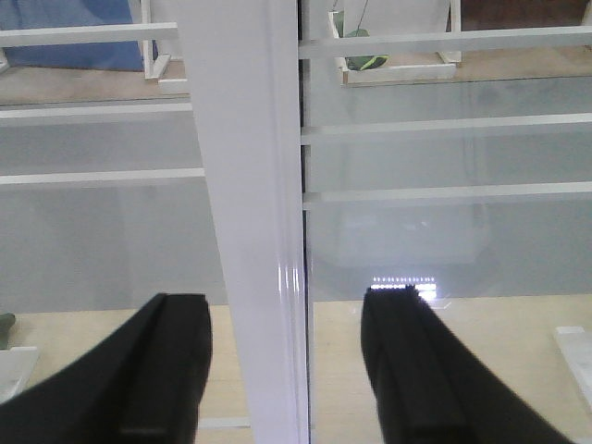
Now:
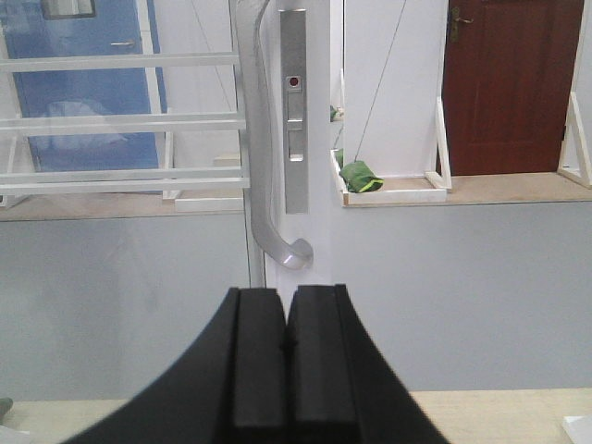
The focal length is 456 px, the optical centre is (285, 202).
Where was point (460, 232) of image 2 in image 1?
[466, 117]
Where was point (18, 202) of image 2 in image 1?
out of view
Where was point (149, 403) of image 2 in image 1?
on the gripper
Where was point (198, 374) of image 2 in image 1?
on the gripper
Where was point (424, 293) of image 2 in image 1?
[424, 190]
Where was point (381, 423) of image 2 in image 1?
on the gripper
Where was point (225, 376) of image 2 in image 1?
on the gripper
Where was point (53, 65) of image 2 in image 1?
out of view
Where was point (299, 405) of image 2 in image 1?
on the gripper
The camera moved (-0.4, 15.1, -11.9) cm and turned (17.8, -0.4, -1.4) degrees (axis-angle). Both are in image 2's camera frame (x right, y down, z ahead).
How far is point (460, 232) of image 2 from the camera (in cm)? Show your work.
In image 1: (466, 117)
Lens distortion: small
Corrected for the turn = (466, 117) rotated by (-17.8, 0.4, 1.4) degrees = (469, 264)
Parallax in y = 264 - 232 = 32 px
Pixels from centre = 264 - 202 = 62 px
Depth = (focal length · move down - pixels from centre · move ahead) / parallax = (456 · 15.1 - 62 · (-11.9)) / 32 = (6885.6 - (-737.8)) / 32 = 7623.4 / 32 = 238.2 cm
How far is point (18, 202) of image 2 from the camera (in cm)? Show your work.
In image 1: out of view, so can't triangulate
Depth ≈ 53.7 cm
